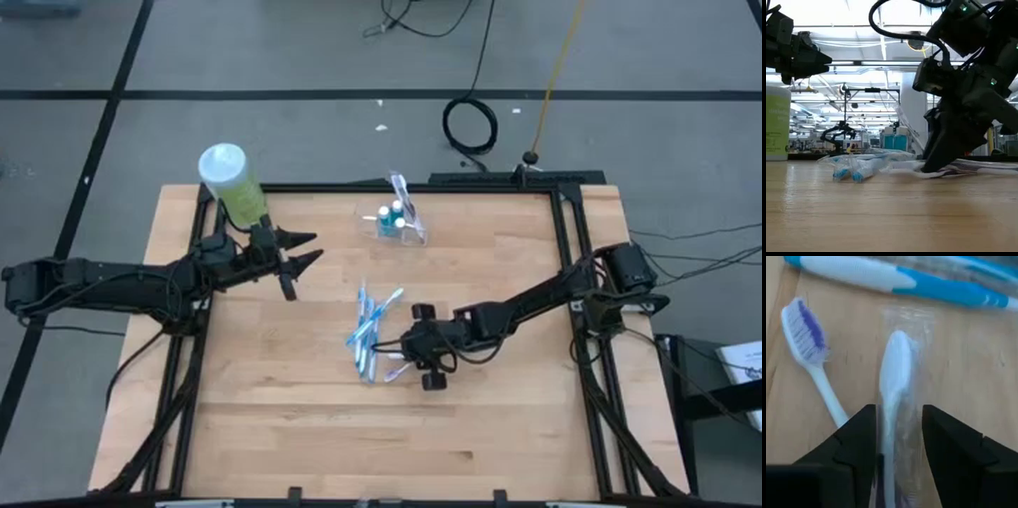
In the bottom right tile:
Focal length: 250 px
How much further along its pointing direction must the tool tip go to reach the level of the purple-bristled toothbrush @ (810,333)? Reply in plain English.
Answer: In the gripper's forward direction, the gap from the tips to the purple-bristled toothbrush @ (810,333) measures 1.4 centimeters.
Say whether the purple-bristled toothbrush @ (810,333) is left of the gripper. True or false?
Answer: True
Give the up/down error between the gripper's forward axis and the purple-bristled toothbrush @ (810,333), measured in the wrist camera view. Reply in plain English.
Answer: Viewed through the wrist-mounted camera, the purple-bristled toothbrush @ (810,333) is displaced vertically from the gripper's boresight by 3.3 centimeters up.
